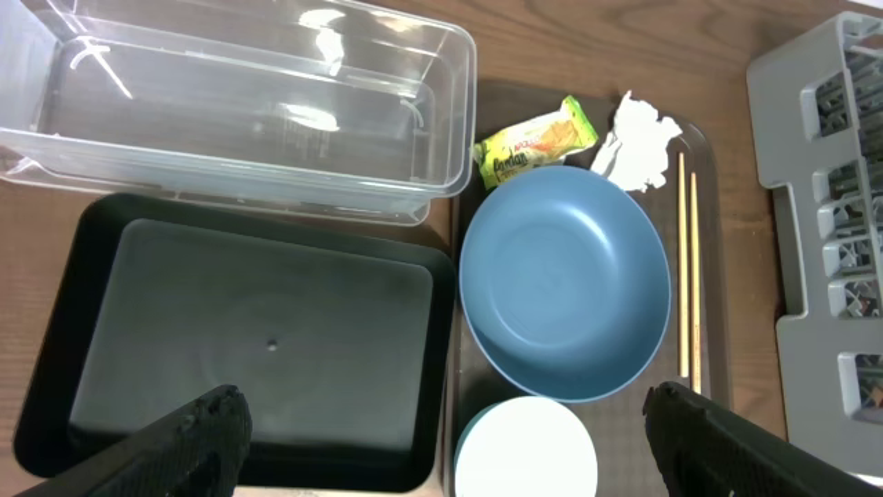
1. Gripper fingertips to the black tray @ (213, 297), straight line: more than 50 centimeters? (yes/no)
No
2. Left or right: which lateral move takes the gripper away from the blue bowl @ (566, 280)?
Left
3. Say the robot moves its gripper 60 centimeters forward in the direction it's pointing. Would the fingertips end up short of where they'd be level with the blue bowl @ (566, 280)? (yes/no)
No
